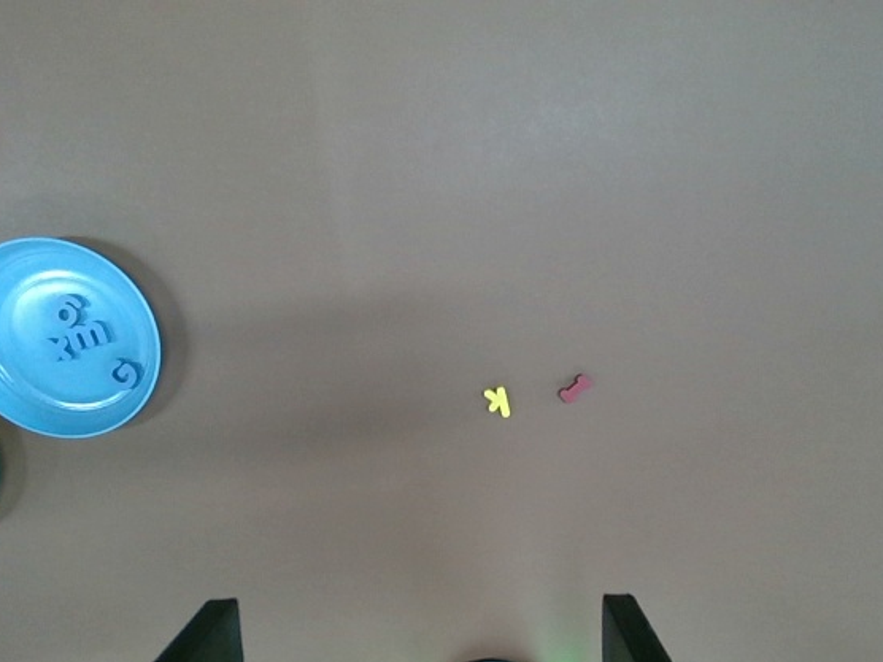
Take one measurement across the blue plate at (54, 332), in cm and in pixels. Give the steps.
Physical size ≈ 19.5 cm
Edge pixels: (55, 240), (55, 435)
Apparent size = 435 − 240 = 195 px
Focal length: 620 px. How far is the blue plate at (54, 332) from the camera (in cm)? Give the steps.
Distance = focal length × physical size / apparent size = 620 × 19.5 / 195 = 62.0 cm
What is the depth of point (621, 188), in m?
0.593
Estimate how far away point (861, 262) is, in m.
0.621
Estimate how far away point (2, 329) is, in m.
0.598
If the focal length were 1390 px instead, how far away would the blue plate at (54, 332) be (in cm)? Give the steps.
Distance = focal length × physical size / apparent size = 1390 × 19.5 / 195 = 139.0 cm
